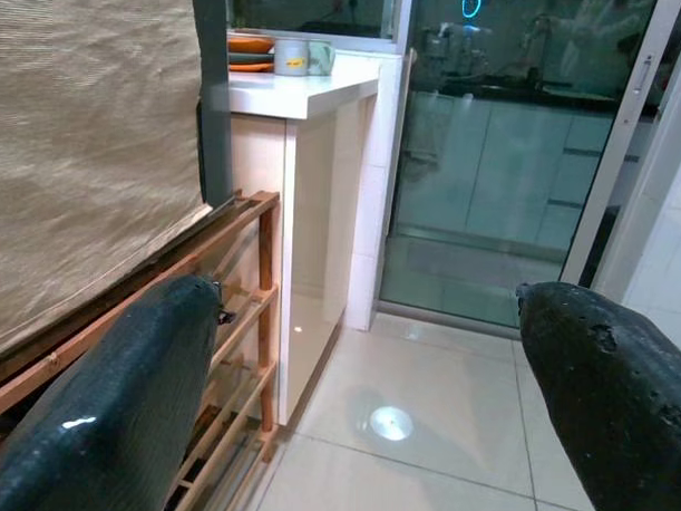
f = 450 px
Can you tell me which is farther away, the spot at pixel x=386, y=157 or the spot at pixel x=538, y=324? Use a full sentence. Given the spot at pixel x=386, y=157 and the spot at pixel x=538, y=324, the farther one from the lens is the spot at pixel x=386, y=157.
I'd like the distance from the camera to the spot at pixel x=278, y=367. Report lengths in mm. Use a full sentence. The spot at pixel x=278, y=367 is at a depth of 921 millimetres.
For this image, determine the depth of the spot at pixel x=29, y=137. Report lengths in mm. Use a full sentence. The camera sees the spot at pixel x=29, y=137 at a depth of 319 millimetres.
